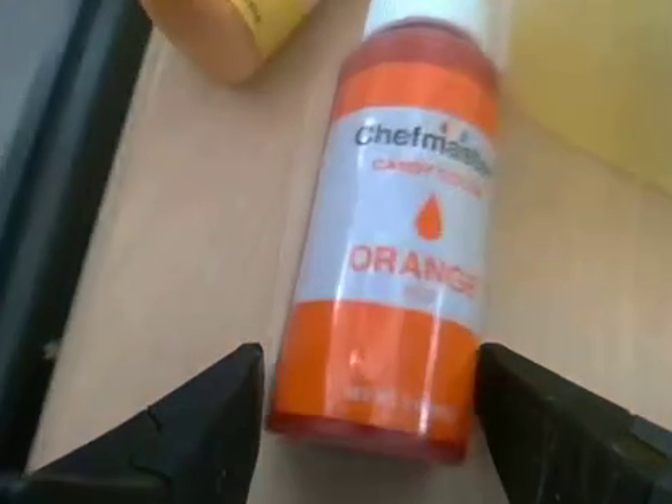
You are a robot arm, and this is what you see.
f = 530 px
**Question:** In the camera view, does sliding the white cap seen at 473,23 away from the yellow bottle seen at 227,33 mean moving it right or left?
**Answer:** right

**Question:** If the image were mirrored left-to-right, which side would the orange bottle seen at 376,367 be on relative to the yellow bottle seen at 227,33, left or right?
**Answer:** left

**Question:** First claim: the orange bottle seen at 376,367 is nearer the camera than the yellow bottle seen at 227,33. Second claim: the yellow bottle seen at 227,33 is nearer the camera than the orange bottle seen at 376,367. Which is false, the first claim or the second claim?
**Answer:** the second claim

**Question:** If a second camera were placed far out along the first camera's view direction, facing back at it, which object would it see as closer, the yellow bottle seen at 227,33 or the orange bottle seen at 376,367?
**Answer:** the yellow bottle

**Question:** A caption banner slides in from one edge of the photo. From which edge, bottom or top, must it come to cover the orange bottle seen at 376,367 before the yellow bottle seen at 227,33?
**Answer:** bottom

